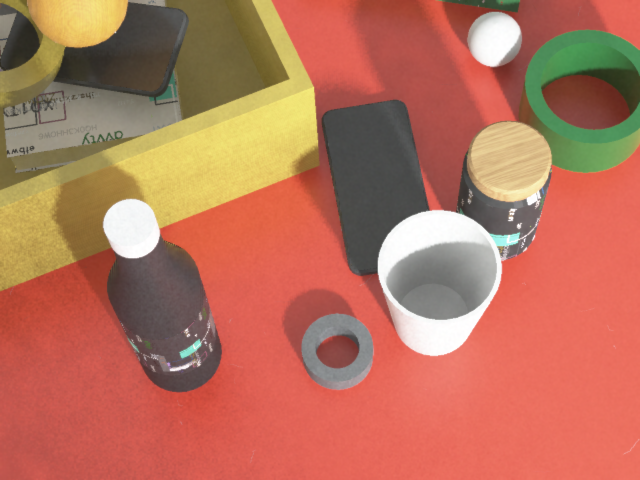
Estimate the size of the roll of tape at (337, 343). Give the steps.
Actual size ≈ 5.4 cm
Edge pixels: (337, 314), (337, 389)
Size in pixels = 389 - 314 = 75 px
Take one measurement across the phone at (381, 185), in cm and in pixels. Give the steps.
Actual size ≈ 6.8 cm
Edge pixels: (335, 194), (422, 178)
Size in pixels = sqrt((422 - 335)^2 + (194 - 178)^2) = 88 px
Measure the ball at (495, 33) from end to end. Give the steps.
Actual size ≈ 4.2 cm
Edge pixels: (495, 12), (495, 66)
Size in pixels = 66 - 12 = 54 px
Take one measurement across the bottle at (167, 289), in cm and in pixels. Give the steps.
Actual size ≈ 5.8 cm
Edge pixels: (116, 314), (199, 275)
Size in pixels = sqrt((199 - 116)^2 + (314 - 275)^2) = 92 px
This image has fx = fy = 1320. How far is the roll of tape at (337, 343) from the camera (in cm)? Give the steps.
Distance from the camera = focal length * actual size / size in pixels = 1320 * 5.4 / 75 = 95.0 cm
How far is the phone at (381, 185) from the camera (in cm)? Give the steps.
Distance from the camera = focal length * actual size / size in pixels = 1320 * 6.8 / 88 = 102.0 cm
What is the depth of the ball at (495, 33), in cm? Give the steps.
Distance from the camera = focal length * actual size / size in pixels = 1320 * 4.2 / 54 = 102.7 cm
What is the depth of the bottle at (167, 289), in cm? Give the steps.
Distance from the camera = focal length * actual size / size in pixels = 1320 * 5.8 / 92 = 83.2 cm
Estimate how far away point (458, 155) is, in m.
1.029
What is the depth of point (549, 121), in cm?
98.5
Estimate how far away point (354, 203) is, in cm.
100.7
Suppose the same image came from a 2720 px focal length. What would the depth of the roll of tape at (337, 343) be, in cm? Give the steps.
Distance from the camera = focal length * actual size / size in pixels = 2720 * 5.4 / 75 = 195.8 cm
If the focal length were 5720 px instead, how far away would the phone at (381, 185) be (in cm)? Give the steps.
Distance from the camera = focal length * actual size / size in pixels = 5720 * 6.8 / 88 = 442.0 cm
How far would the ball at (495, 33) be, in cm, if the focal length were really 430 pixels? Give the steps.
Distance from the camera = focal length * actual size / size in pixels = 430 * 4.2 / 54 = 33.4 cm
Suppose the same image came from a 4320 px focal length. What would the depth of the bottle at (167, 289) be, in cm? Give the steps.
Distance from the camera = focal length * actual size / size in pixels = 4320 * 5.8 / 92 = 272.3 cm
